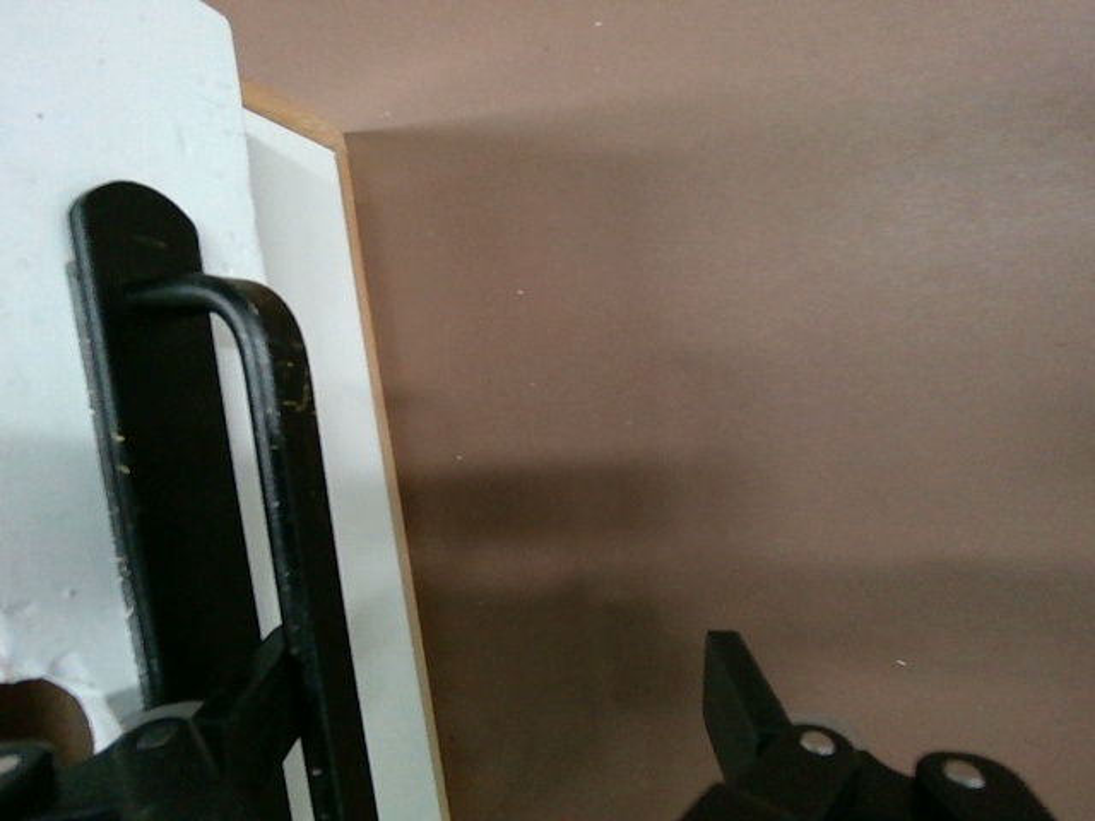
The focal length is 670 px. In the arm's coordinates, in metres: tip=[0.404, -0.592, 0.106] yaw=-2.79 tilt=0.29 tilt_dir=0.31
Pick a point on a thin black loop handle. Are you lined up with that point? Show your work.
Thin black loop handle: at (284, 513)
Going straight down, the gripper lands at: (608, 544)
Gap right in the image ≈ -0.030 m
Gap up in the image ≈ 0.047 m
Image right, in the arm's axes = (cos(yaw), sin(yaw)) = (cos(-2.79), sin(-2.79)) = (-0.939, -0.344)
Image up, in the arm's axes = (-sin(yaw), cos(yaw)) = (0.344, -0.939)
Move = gap right × image right + gap up × image up = -0.030 × (-0.939, -0.344) + 0.047 × (0.344, -0.939) = (0.044, -0.034) m
New position = tip + move = (0.404, -0.592) + (0.044, -0.034) = (0.448, -0.626) m
Distance to move = √(0.044² + (-0.034)²) = 0.056 m
Lined up (within 0.02 m)? 0.056 ≥ 0.02, so no
